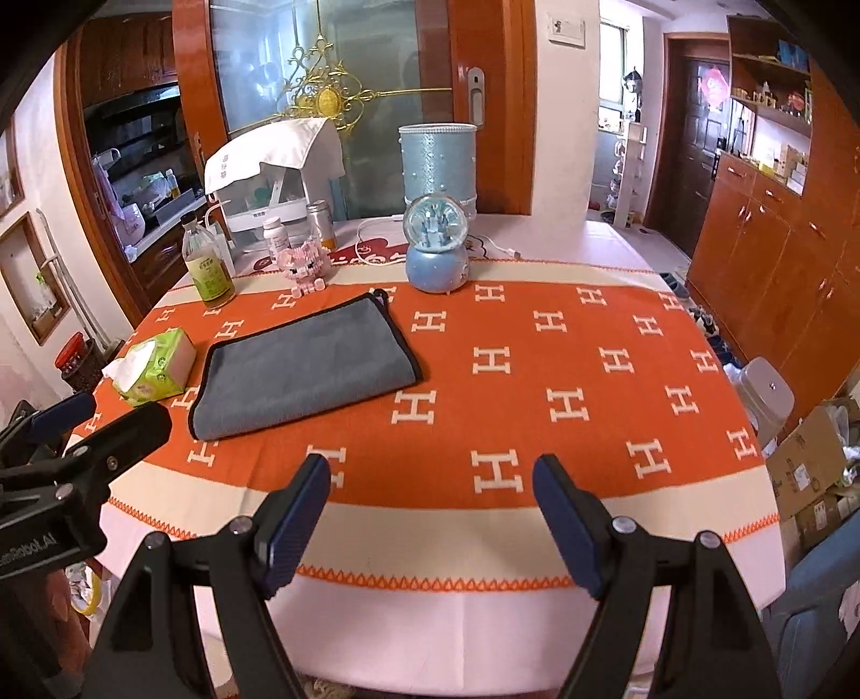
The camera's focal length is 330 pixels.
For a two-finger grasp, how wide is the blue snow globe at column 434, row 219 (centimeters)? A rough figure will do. Approximately 8cm.
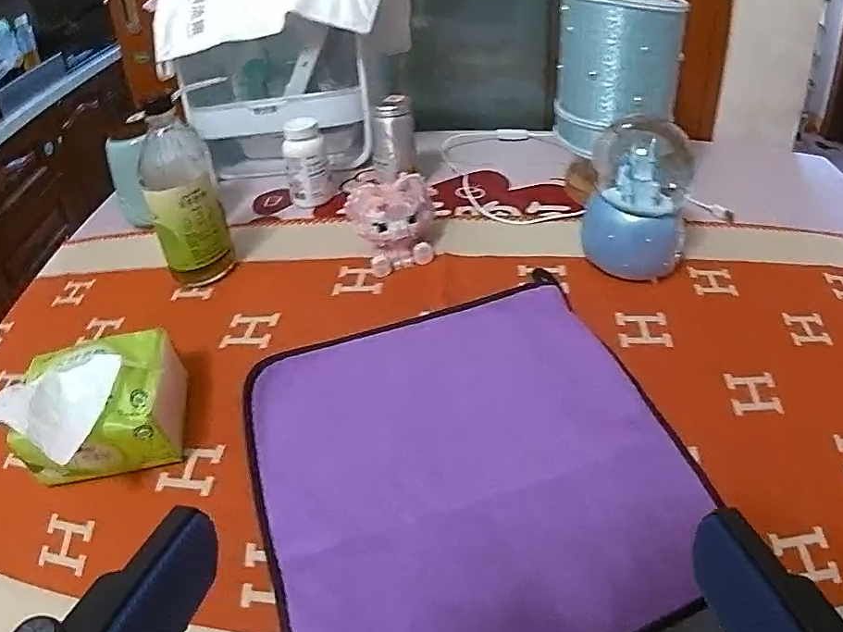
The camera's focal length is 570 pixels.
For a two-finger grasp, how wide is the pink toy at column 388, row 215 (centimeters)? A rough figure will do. Approximately 8cm.
